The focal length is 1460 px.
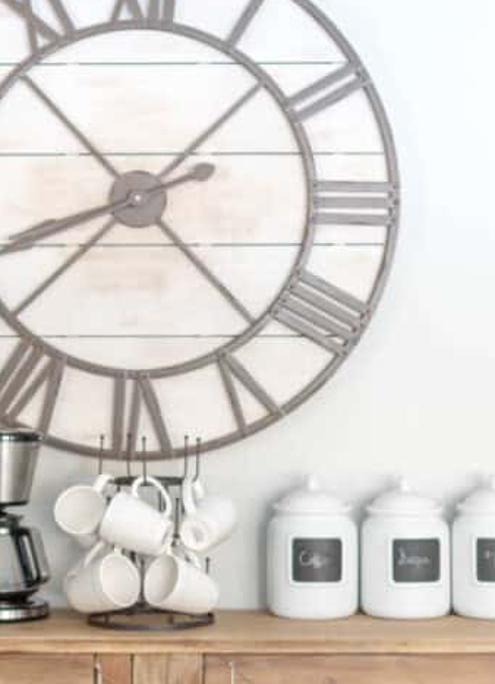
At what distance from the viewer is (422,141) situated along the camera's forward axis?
9.64ft

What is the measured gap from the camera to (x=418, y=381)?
2.90m

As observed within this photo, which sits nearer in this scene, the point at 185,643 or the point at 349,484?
the point at 185,643

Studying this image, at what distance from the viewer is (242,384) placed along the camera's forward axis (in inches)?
112

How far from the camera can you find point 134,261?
287 cm

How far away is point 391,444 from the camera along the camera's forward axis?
289 cm

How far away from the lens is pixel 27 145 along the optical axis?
9.46ft

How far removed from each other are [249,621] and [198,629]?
15 cm

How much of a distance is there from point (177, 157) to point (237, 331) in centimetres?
36

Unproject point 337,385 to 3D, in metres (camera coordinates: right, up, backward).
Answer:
(0.18, -0.09, -2.89)

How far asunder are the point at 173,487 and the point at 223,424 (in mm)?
159

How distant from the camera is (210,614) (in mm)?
2584

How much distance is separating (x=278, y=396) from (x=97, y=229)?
0.48 metres

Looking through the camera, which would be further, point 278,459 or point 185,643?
point 278,459

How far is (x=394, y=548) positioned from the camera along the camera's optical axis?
2.68 meters

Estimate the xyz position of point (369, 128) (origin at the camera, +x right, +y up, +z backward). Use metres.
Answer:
(0.23, 0.41, -2.90)

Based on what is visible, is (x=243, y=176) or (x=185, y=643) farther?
(x=243, y=176)

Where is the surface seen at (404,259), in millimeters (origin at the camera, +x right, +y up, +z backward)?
(306, 158, -2917)

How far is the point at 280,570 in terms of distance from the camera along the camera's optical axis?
2689 mm

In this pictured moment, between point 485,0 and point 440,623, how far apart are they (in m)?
1.22

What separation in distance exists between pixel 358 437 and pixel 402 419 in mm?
93
